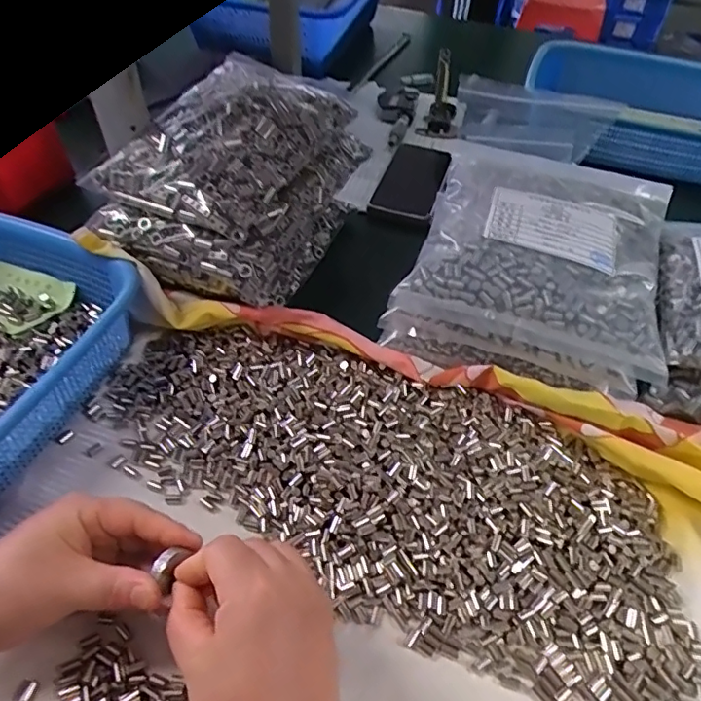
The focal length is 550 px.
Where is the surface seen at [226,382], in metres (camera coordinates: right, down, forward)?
(-0.095, 0.024, 0.425)

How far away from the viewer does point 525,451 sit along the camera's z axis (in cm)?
39.8

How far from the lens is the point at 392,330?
46.0 centimetres

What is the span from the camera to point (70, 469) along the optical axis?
0.39m

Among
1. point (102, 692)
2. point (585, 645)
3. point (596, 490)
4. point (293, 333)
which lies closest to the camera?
point (102, 692)

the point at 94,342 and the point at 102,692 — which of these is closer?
the point at 102,692

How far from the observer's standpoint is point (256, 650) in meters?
0.24

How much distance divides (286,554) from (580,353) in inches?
9.75

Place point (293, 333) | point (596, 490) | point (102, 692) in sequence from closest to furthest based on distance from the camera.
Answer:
point (102, 692) → point (596, 490) → point (293, 333)

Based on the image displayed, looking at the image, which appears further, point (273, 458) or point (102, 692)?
point (273, 458)

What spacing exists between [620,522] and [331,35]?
2.420ft

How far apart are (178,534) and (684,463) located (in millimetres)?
337

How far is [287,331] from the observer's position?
449mm

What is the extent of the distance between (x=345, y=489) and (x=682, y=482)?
0.759ft

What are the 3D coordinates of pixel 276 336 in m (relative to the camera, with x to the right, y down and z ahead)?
(-0.060, -0.012, 0.456)

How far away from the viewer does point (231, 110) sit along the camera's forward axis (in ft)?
1.50

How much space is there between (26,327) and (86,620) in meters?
0.24

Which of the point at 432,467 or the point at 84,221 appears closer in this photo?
the point at 432,467

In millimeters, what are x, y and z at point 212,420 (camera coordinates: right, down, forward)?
(-103, 52, 415)

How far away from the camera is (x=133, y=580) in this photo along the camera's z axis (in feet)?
0.92

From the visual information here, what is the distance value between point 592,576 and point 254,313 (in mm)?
298

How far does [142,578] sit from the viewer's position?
0.28 m

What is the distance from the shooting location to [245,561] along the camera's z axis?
0.26 metres
